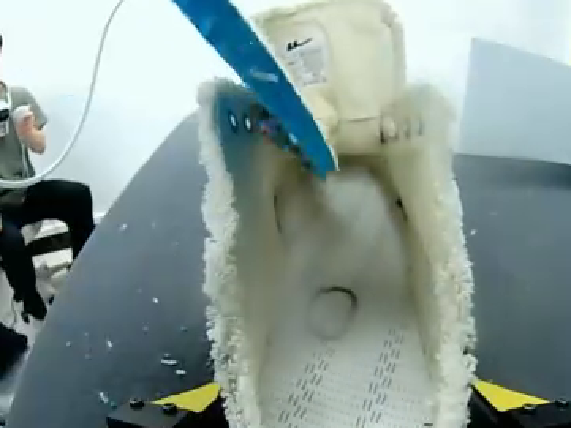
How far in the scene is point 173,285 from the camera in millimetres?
179

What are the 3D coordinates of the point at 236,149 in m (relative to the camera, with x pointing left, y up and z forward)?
(0.018, 0.023, 0.116)

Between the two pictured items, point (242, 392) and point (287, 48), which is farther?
point (287, 48)

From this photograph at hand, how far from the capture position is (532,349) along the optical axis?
11.3 cm

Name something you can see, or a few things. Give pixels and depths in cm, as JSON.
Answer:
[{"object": "shoe tongue", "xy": [344, 59], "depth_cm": 16.0}]

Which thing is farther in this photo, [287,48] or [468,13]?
[468,13]

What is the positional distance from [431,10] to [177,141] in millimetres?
1380

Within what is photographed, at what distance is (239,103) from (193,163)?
256 millimetres

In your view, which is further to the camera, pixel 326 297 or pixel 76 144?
pixel 76 144

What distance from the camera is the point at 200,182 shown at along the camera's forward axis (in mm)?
307

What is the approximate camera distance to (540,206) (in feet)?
0.763

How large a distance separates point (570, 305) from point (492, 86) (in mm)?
271

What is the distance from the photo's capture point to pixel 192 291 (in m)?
0.173

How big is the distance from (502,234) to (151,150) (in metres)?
1.652

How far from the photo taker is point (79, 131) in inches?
60.11

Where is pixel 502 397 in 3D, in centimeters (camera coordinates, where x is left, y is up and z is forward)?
(-6.2, -5.2, 7.1)

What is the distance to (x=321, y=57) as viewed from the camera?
16.4 cm

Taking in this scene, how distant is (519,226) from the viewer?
0.206 metres
